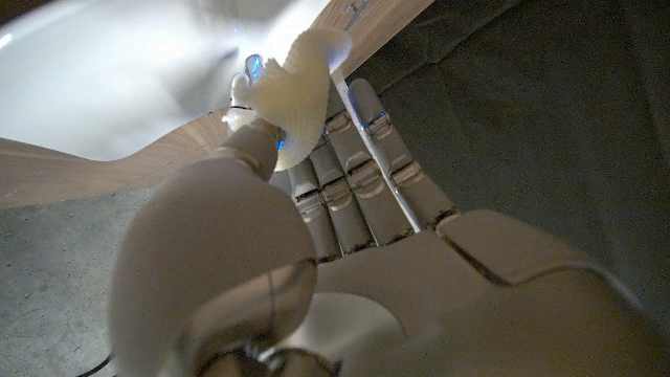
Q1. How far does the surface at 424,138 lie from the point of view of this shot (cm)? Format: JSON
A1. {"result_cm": 68.2}

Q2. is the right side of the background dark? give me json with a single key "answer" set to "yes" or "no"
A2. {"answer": "yes"}

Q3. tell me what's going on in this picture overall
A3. a grey robot hand is reaching up toward a wood-edged surface, with a pale, cream-coloured textured item at its fingertips. there's a bright white area at the upper left, dark fabric hanging on the right and a grey floor at the lower left.

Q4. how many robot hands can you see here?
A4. there's one robot hand in view.

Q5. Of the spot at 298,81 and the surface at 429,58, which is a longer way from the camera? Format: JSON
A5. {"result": "surface at 429,58"}

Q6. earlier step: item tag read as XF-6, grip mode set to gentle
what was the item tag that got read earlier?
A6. the item tag was XF-6.

